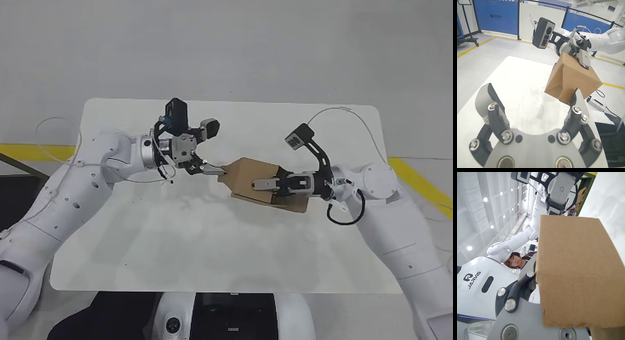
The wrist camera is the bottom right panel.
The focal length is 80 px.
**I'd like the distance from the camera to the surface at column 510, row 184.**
4872 millimeters or so.

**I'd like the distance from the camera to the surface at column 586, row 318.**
49 millimeters or so.

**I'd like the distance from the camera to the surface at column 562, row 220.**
91 millimeters or so.

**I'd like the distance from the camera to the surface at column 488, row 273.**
336 millimeters or so.

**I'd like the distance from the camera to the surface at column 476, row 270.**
318 millimeters or so.

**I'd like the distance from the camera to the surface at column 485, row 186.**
3537 millimeters or so.

